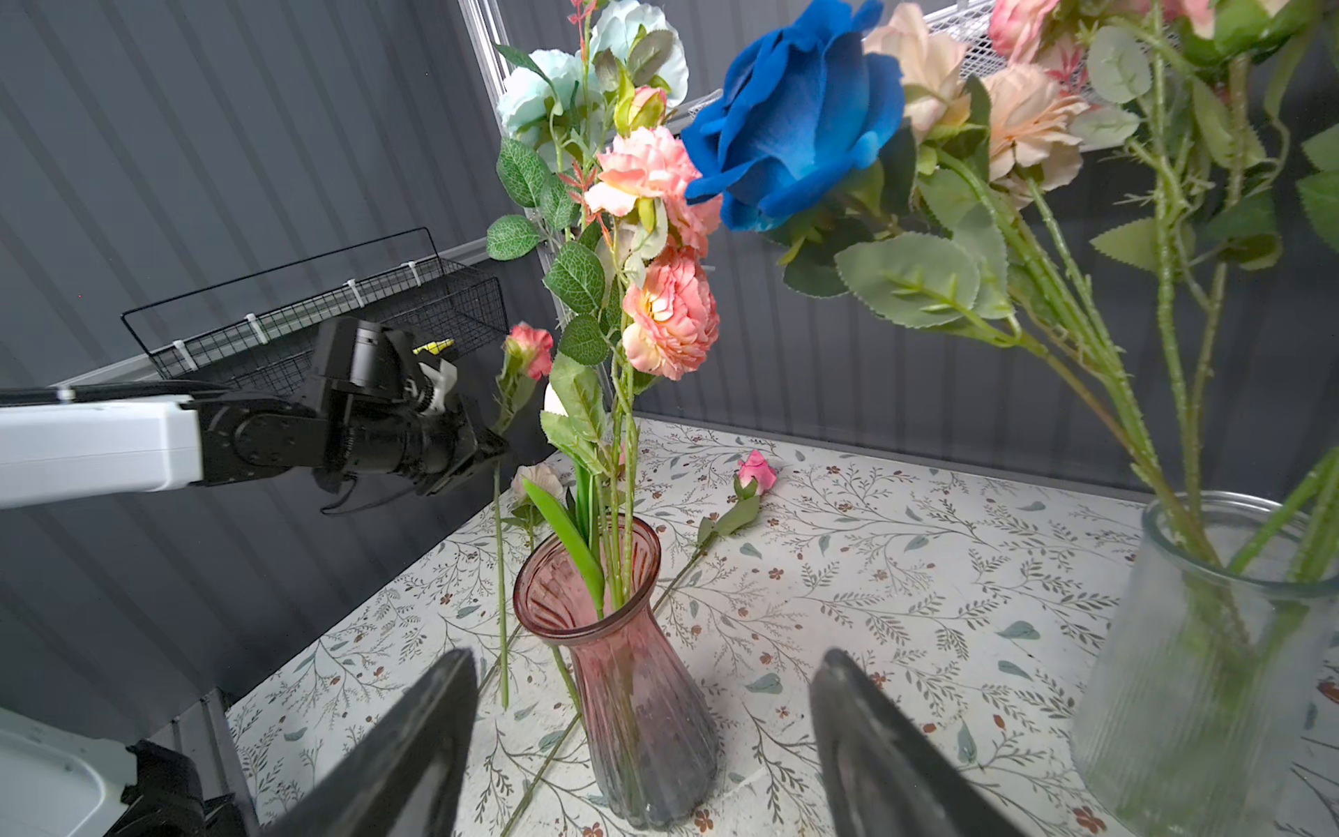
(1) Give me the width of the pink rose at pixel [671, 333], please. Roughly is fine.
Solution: 0.05 metres.
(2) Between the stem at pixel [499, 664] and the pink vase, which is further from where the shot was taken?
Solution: The stem.
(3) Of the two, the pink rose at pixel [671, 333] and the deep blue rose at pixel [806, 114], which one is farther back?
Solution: The pink rose.
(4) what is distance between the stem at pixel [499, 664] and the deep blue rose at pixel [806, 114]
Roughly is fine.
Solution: 0.55 metres.
